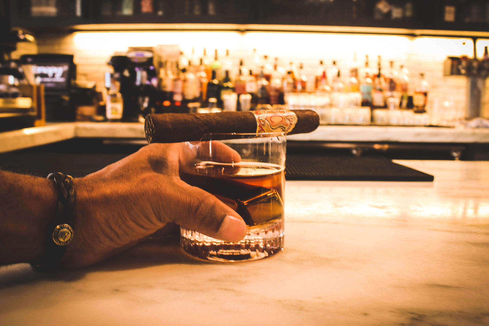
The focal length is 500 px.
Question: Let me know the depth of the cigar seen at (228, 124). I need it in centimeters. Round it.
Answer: 38

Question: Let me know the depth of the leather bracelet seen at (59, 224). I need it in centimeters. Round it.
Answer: 37

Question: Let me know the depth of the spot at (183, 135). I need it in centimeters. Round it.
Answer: 37

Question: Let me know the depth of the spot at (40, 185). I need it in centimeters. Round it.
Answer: 38

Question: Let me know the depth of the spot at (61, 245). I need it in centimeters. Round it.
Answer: 37

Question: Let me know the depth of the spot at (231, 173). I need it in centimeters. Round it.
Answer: 41

